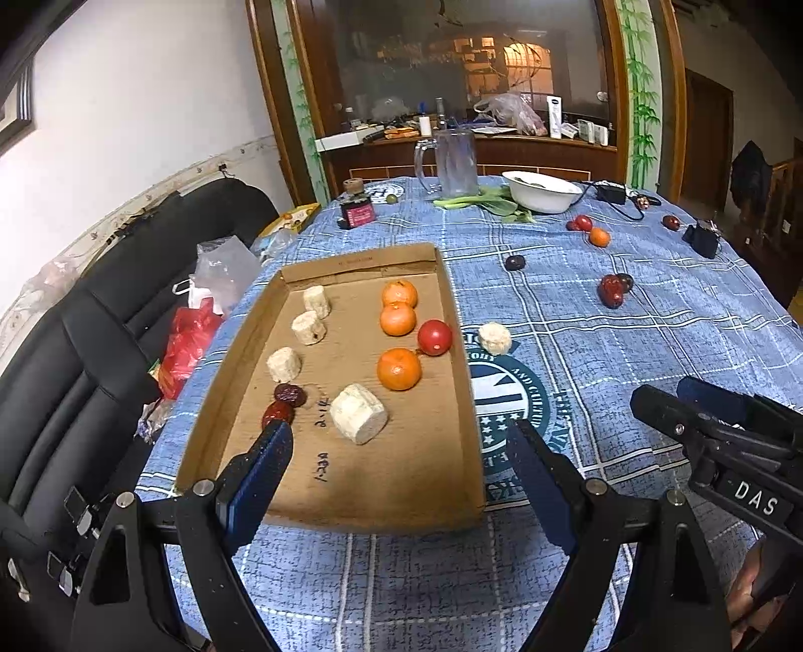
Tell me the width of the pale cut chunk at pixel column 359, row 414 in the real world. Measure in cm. 4 centimeters
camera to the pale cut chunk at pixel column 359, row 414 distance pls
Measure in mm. 198 millimeters
